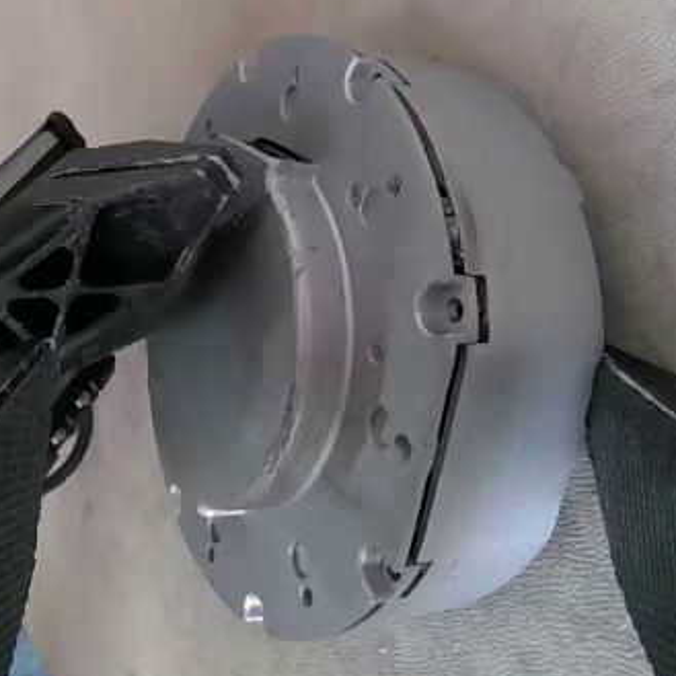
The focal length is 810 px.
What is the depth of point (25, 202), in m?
0.126
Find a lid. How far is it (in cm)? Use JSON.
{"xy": [338, 292], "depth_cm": 10.4}
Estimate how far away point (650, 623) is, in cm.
8.1
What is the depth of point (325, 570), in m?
0.102
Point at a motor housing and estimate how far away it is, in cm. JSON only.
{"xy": [522, 292], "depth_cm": 9.2}
